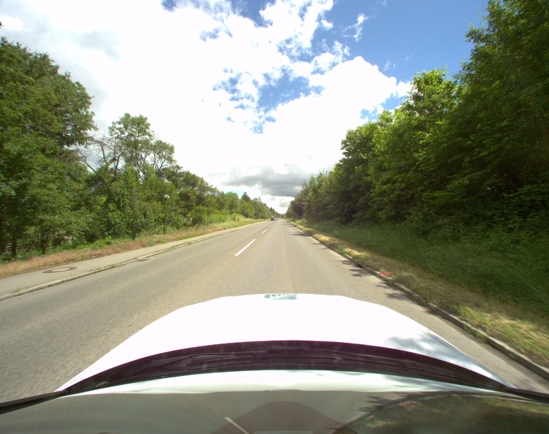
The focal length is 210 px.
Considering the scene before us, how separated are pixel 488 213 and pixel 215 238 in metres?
16.7

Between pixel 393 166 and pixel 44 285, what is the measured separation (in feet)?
47.5

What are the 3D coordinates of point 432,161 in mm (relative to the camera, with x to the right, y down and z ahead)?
(6094, -2109, 8126)

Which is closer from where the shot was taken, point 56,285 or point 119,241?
point 56,285

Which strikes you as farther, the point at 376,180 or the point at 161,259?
the point at 376,180

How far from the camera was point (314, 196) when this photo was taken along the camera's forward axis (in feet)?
117

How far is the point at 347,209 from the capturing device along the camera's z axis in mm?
18506

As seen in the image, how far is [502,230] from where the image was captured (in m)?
6.60

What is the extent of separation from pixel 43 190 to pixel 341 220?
61.3ft

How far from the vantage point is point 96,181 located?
19.7 meters

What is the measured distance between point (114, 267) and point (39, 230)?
18.2 ft

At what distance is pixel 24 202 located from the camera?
8038 mm

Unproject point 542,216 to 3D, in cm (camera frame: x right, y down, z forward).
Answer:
(757, 2, 589)

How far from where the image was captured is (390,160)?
1038 cm

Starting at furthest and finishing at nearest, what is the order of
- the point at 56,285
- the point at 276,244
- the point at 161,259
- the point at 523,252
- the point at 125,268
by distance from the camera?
the point at 276,244
the point at 161,259
the point at 125,268
the point at 56,285
the point at 523,252

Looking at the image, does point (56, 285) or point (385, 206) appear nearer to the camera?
point (56, 285)

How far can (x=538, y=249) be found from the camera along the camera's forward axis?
5066mm

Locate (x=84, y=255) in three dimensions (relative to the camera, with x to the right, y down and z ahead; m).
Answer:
(-8.15, 1.65, 8.64)

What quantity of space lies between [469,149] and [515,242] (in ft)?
13.2

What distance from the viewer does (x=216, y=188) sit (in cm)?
2898

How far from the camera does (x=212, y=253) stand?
922 cm

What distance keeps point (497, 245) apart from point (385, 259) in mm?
2767

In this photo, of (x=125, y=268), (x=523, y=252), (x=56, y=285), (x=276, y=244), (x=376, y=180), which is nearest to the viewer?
(x=523, y=252)
